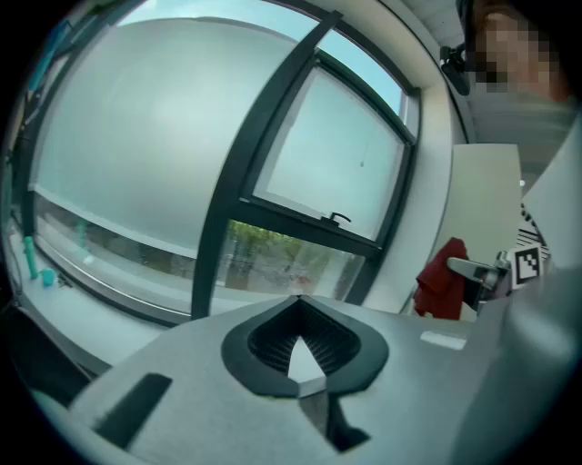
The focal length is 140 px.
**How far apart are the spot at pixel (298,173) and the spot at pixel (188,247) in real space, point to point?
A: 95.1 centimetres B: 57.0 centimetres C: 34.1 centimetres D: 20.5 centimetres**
B

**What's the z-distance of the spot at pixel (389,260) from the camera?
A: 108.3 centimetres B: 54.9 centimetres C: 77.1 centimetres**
C

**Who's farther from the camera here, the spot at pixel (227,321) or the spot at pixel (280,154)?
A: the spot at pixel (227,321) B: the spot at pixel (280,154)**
B

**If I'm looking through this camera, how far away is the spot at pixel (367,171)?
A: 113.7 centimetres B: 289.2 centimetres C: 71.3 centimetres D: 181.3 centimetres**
C

